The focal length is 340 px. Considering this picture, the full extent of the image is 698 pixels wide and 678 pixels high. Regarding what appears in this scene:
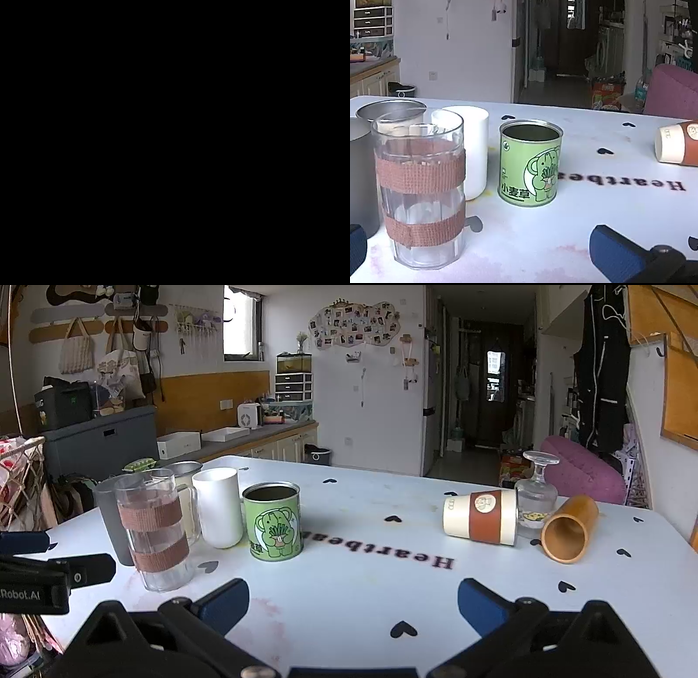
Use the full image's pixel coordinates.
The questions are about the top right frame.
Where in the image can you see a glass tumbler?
[425,194]

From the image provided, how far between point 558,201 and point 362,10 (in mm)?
2865

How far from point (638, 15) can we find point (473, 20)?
1.381m

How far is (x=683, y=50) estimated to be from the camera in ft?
4.992

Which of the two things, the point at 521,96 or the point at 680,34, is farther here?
the point at 521,96

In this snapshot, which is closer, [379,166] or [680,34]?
[379,166]

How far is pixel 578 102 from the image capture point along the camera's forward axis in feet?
11.205

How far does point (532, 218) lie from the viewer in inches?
13.82

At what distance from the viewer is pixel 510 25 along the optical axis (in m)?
2.708

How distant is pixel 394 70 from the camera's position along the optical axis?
2797mm

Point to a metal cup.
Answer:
(391,107)

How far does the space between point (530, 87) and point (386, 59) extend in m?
1.786

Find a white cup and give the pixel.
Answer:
[468, 149]

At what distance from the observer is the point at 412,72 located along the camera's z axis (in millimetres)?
2904

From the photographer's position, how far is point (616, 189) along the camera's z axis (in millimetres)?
417

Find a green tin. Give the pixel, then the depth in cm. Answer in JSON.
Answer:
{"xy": [531, 163], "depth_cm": 35.1}

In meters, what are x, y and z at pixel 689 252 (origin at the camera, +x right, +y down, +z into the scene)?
(0.172, 0.110, 0.301)

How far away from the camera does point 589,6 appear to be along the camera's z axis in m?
4.201

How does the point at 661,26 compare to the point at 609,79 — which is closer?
the point at 661,26

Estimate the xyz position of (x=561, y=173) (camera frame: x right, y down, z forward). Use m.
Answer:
(0.052, 0.042, 0.453)

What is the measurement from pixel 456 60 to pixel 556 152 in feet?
8.729
